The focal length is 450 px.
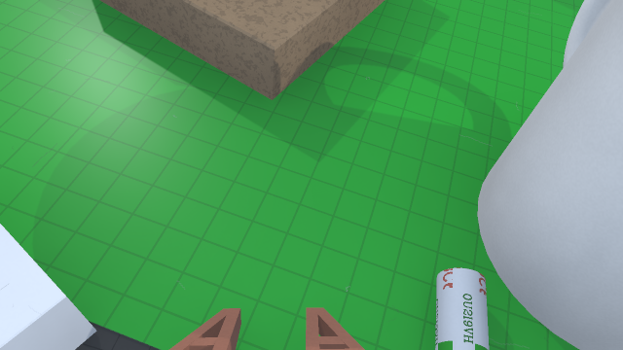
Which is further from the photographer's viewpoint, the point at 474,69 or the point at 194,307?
the point at 474,69

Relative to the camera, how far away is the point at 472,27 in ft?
0.76

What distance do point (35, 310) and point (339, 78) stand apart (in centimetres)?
14.2

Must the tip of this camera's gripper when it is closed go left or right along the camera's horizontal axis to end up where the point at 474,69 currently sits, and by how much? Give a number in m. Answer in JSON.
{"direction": "right", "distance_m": 0.087}

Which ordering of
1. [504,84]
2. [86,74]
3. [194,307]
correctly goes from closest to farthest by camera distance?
[194,307] < [86,74] < [504,84]

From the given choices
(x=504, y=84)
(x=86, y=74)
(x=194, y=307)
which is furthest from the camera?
(x=504, y=84)

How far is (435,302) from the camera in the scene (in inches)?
5.56

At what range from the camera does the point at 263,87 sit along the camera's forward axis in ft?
0.60

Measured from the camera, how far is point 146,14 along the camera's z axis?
7.75 inches

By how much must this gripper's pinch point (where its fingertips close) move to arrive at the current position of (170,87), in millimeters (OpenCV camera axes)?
(-47, -75, 58)

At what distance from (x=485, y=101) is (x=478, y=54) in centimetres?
3.3

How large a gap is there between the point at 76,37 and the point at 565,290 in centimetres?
20.8

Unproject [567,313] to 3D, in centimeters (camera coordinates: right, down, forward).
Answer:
(7.4, 4.0, 13.1)

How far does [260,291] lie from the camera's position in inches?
5.41

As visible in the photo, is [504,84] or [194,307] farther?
[504,84]

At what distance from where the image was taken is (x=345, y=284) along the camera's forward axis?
142mm

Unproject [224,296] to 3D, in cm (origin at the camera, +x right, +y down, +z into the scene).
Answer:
(-2.6, 3.6, 13.5)

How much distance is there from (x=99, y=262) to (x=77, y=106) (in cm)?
6.9

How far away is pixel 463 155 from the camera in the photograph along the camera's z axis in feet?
0.59

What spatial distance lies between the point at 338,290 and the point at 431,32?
0.15 m

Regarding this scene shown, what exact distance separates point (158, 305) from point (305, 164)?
0.07m

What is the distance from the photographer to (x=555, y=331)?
0.14 meters

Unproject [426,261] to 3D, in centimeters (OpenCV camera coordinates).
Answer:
(3.8, 2.9, 15.0)

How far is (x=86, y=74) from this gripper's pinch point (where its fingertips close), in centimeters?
12.8

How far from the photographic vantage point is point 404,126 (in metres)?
0.18

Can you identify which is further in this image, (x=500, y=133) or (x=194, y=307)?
(x=500, y=133)
